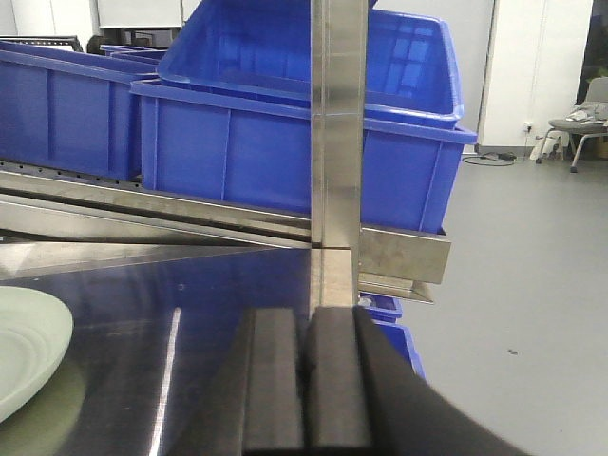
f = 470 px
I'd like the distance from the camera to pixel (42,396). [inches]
13.8
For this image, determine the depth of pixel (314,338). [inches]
3.9
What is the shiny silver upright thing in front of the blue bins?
A metal post
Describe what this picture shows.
A dark gripper reaches over a dark, shiny surface with a pale round object at the left, while blue plastic bins sit behind a metal post and a chair stands in the background on a grey floor.
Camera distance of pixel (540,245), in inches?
102.1
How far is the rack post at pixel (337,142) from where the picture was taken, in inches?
22.5
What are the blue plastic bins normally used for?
They are normally used for storing and carrying items.
